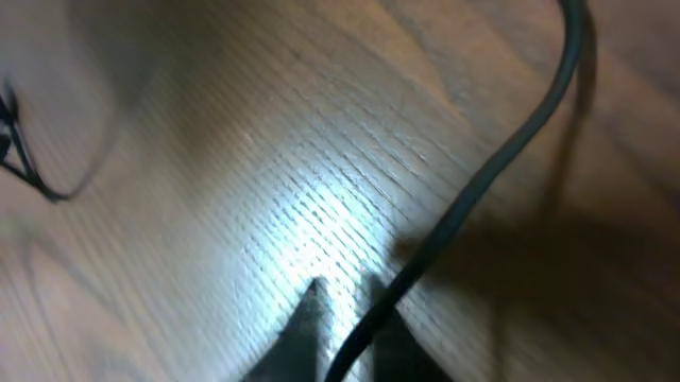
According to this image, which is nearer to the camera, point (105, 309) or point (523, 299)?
point (523, 299)

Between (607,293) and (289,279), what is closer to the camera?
(607,293)

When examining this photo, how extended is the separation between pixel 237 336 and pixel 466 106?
126 millimetres

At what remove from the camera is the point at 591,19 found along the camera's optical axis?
83 mm

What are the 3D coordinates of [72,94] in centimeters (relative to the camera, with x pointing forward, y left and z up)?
(18.0, 13.9, 5.0)

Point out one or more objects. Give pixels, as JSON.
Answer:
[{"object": "cable", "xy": [515, 144]}]

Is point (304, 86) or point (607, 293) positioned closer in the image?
point (607, 293)

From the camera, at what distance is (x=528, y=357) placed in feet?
0.317

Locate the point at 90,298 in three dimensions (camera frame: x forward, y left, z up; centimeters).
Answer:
(19.1, 13.7, -6.1)

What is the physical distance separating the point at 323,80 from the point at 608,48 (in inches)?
3.06

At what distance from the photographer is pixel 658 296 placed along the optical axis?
0.272ft

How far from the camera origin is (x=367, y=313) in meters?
0.117

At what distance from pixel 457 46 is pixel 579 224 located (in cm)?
5.8

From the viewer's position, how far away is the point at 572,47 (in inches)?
3.36

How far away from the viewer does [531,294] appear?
0.095m

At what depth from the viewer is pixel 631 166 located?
0.271ft

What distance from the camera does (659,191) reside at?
81 millimetres

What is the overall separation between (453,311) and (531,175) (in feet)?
0.151
